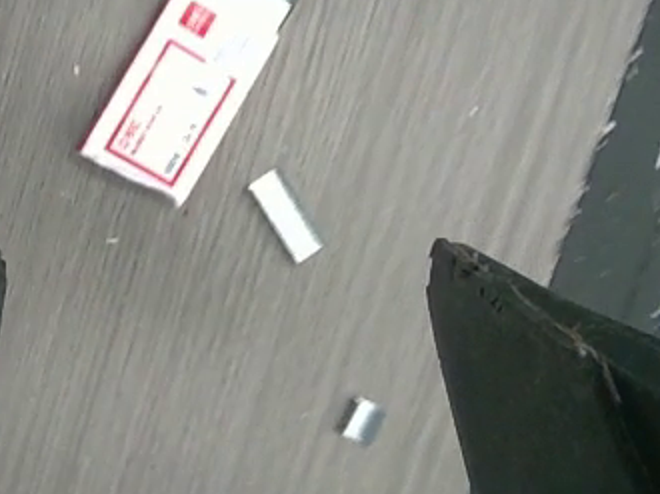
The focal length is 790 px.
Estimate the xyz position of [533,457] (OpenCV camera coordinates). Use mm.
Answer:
(26, 27, 109)

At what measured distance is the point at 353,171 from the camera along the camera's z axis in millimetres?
294

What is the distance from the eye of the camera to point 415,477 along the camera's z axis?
337 mm

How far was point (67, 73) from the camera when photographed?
0.250 metres

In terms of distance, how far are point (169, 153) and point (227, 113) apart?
0.024 m

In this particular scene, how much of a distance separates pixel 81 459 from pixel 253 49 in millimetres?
160

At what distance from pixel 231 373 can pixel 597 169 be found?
0.550ft

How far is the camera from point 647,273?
1.151ft

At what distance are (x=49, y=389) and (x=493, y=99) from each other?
7.75 inches

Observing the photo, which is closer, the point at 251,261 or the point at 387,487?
the point at 251,261

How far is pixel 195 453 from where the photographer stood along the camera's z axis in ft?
0.988

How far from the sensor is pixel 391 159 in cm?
29.8

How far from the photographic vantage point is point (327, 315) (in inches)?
12.02

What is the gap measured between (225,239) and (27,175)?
0.241ft

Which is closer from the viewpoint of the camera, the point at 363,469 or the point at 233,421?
the point at 233,421

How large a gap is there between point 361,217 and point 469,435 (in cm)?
17.0

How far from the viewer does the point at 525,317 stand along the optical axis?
0.361ft

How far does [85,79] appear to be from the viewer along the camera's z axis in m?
0.252

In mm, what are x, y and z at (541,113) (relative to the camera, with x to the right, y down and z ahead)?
(82, -53, 315)

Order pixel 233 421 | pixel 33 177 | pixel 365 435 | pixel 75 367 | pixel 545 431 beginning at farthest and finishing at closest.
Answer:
pixel 365 435 > pixel 233 421 > pixel 75 367 > pixel 33 177 > pixel 545 431

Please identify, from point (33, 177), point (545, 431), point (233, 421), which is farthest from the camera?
point (233, 421)

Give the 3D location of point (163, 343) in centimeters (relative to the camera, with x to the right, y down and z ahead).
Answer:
(-6.1, 3.5, 28.6)

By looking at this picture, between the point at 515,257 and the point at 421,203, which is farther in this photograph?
the point at 515,257
